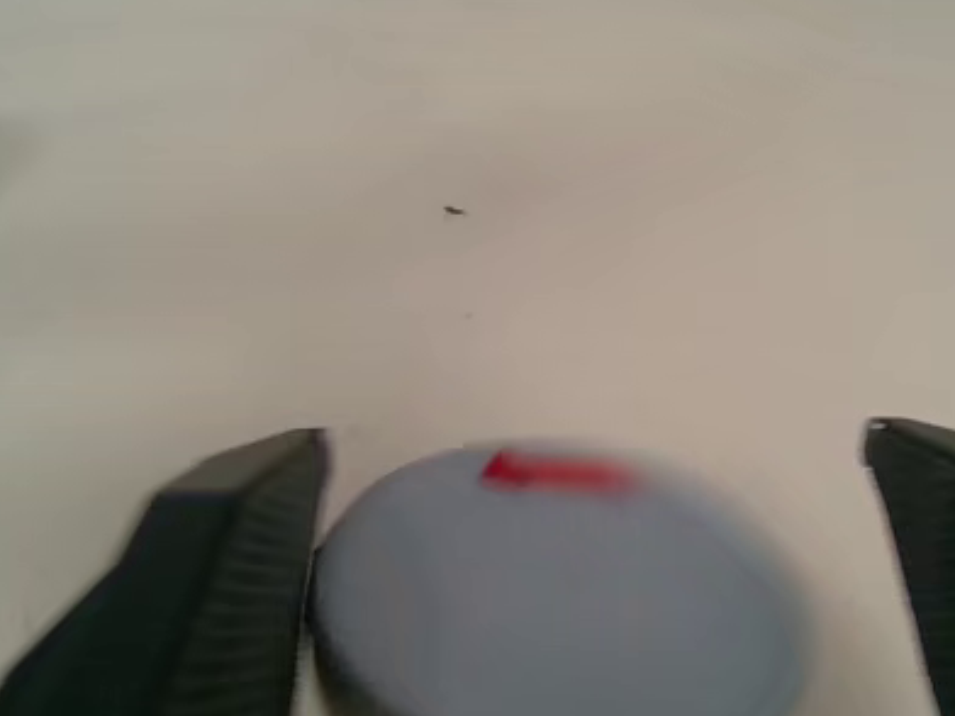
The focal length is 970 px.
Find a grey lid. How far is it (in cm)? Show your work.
Pixel: (556, 639)
Edges: (315, 645), (805, 645)
Size in the image = 805 - 315 = 490 px
Actual size ≈ 4.4 cm
Depth = focal length · actual size / size in the image = 970 · 4.4 / 490 = 8.7 cm
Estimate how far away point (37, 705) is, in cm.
6.0
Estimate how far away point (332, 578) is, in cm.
8.8
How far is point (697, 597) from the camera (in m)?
0.09
